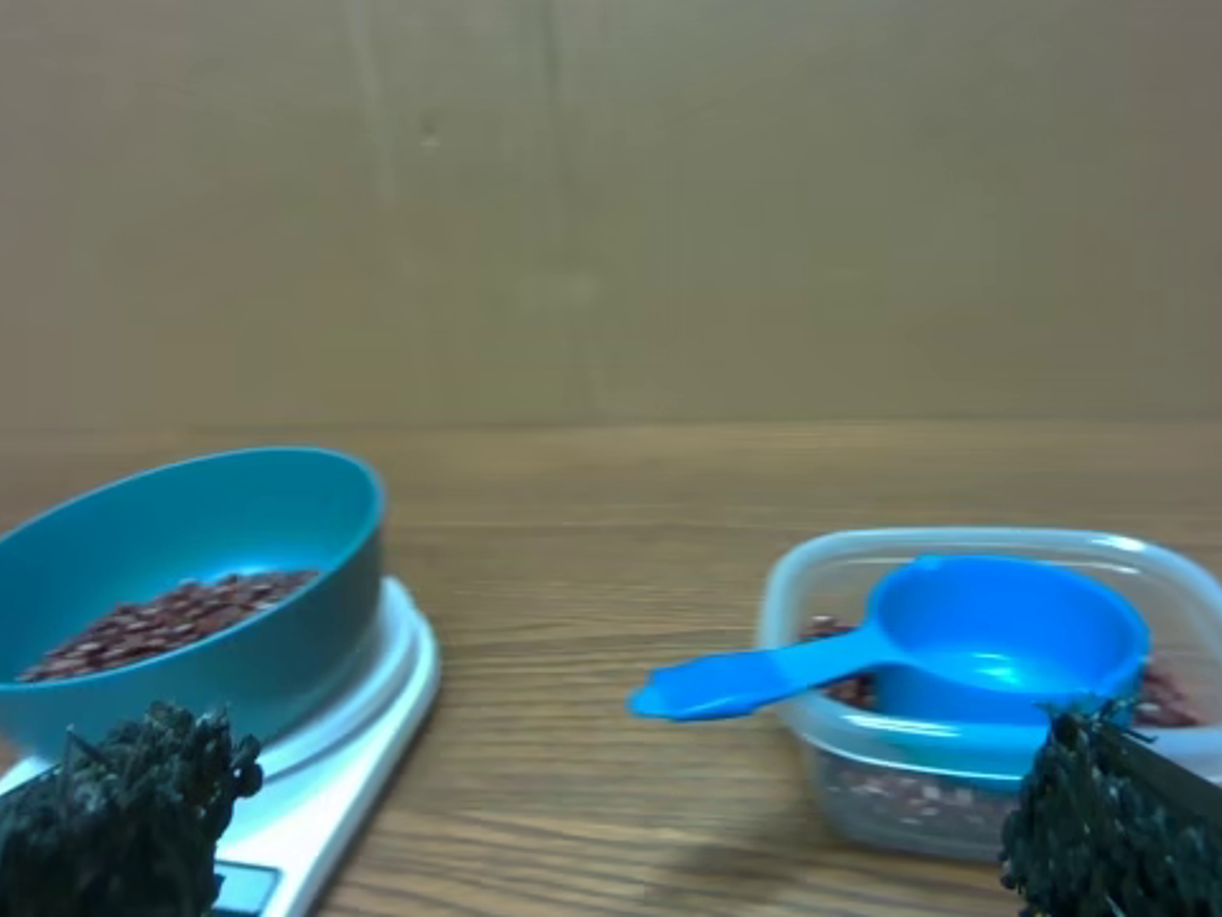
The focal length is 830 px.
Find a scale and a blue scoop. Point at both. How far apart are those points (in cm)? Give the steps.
Scale: at (329, 762), depth ≈ 31.9 cm
Blue scoop: at (996, 635), depth ≈ 30.9 cm
Offset in the image plane ≈ 25.9 cm
Depth offset = 31.9 - 30.9 = 1.0 cm
Distance = sqrt(offset in the image plane^2 + depth offset^2) = sqrt(25.9^2 + 1.0^2) = 25.9 cm
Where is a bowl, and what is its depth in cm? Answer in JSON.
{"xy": [250, 510], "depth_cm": 40.6}
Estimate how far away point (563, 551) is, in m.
0.488
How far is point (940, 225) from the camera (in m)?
0.543
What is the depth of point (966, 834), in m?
0.263
